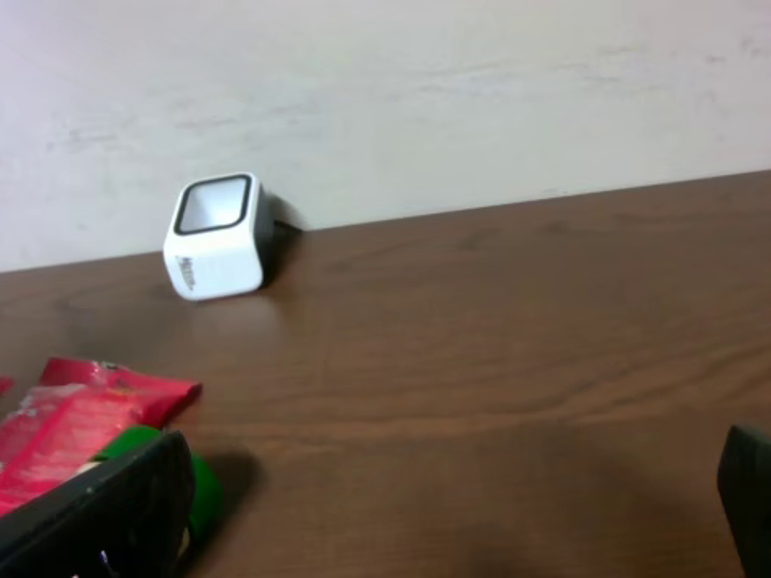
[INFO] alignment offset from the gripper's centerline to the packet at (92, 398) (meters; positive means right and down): [-0.237, 0.138]
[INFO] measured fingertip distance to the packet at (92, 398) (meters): 0.343
